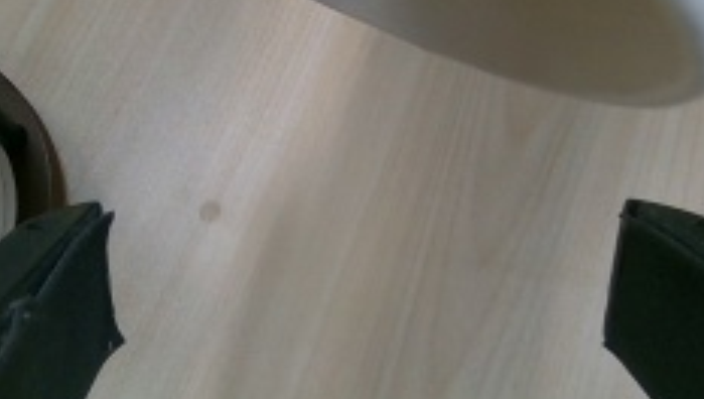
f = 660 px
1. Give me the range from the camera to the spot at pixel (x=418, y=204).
I'd estimate 205 mm.
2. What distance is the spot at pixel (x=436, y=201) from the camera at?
I'd say 206 mm.
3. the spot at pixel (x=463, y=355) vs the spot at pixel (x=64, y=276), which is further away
It's the spot at pixel (x=463, y=355).
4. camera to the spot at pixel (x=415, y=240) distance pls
The spot at pixel (x=415, y=240) sits about 201 mm away.
